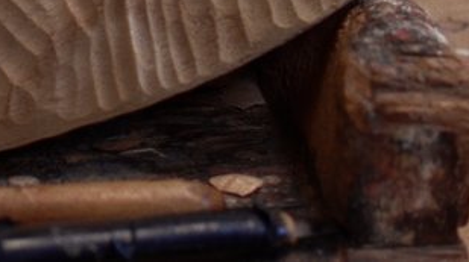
lens-to-wooden block distance = 68.8 centimetres
